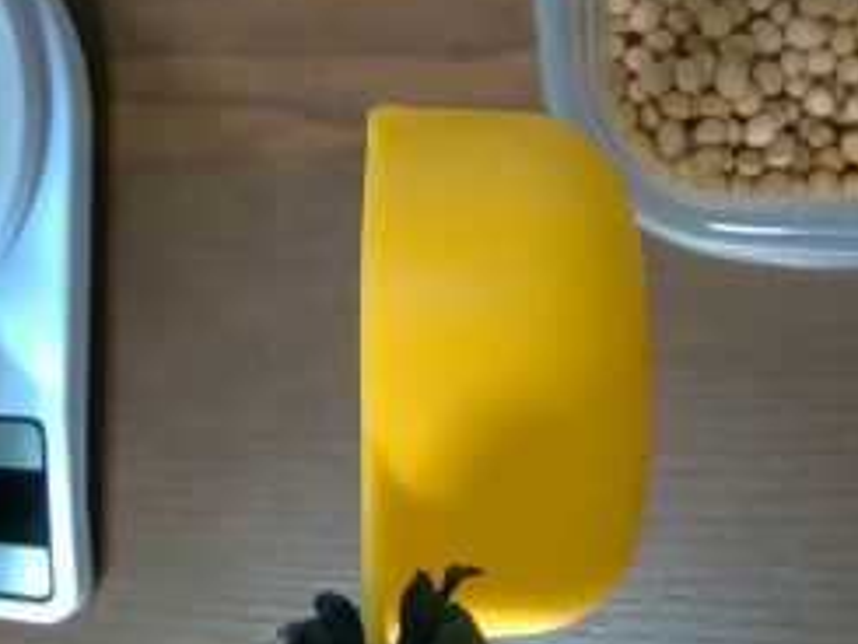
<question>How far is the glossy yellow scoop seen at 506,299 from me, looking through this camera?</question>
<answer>about 11.0 cm</answer>
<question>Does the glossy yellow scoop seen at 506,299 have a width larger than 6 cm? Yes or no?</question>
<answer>no</answer>
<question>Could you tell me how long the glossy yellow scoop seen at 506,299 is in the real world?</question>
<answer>about 5.3 cm</answer>
